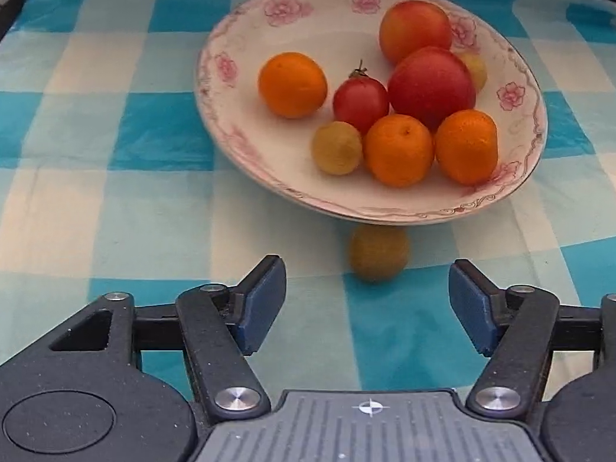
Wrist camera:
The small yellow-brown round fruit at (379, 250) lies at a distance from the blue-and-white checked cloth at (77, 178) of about 6 inches.
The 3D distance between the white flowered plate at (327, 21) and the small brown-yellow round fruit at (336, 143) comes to 4 inches.
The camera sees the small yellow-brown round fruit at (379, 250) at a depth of 7 inches.
